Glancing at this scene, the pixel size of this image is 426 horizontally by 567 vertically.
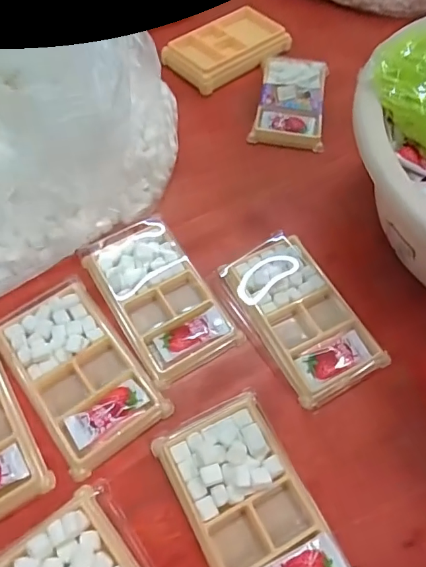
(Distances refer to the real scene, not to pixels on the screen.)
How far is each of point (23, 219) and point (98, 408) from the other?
17.9 cm

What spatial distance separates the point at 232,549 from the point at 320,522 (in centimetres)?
5.8

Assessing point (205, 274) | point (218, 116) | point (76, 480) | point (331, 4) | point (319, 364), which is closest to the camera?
point (76, 480)

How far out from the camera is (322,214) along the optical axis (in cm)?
43.5

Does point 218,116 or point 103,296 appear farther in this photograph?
point 218,116

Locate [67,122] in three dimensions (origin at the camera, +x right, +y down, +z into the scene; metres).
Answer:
(-0.108, -0.119, 0.346)

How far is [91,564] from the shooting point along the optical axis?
0.930 feet

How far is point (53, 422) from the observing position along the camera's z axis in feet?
1.082

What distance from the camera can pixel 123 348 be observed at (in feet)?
1.177

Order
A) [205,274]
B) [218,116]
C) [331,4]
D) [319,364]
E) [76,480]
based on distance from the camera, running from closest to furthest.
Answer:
[76,480] → [319,364] → [205,274] → [218,116] → [331,4]

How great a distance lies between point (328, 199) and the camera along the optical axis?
44.6 centimetres

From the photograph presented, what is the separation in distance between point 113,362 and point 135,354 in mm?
20

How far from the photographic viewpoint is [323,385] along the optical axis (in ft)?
1.154

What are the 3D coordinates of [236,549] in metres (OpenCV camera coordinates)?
(0.015, 0.169, 0.298)

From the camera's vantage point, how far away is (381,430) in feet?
1.133

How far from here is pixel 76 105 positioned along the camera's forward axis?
341 mm

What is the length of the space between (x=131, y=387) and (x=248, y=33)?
0.440 m

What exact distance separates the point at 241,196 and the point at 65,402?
0.242 m

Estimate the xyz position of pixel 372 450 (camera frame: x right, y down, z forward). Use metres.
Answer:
(0.115, 0.120, 0.337)

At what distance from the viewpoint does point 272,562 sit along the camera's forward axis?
290mm

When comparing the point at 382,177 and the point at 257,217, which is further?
the point at 257,217

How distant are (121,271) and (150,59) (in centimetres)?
20.5

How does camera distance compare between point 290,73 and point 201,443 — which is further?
point 290,73
